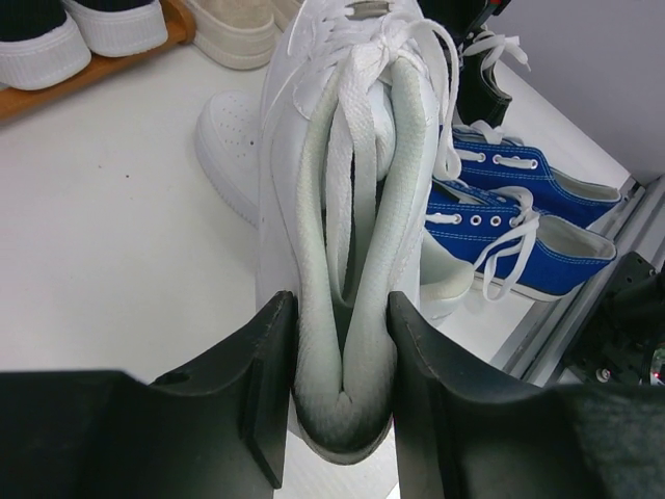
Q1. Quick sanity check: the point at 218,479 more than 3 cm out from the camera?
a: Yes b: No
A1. a

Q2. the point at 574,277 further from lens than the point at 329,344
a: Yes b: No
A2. a

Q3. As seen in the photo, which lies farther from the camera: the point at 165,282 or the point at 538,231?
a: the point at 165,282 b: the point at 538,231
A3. b

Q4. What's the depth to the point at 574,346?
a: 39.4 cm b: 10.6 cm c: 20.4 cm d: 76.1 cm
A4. a

